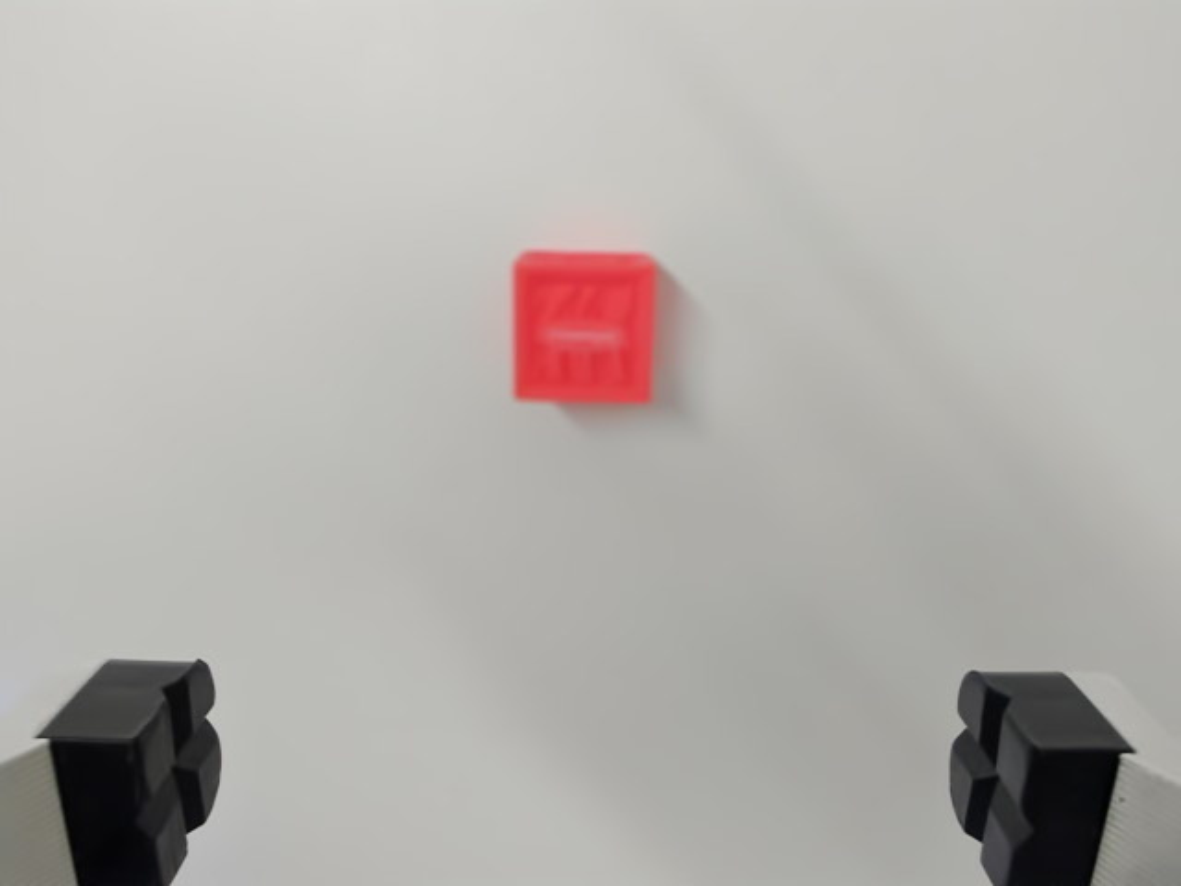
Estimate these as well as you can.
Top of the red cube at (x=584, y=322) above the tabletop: 5 centimeters.
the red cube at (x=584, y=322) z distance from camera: 35 centimeters.
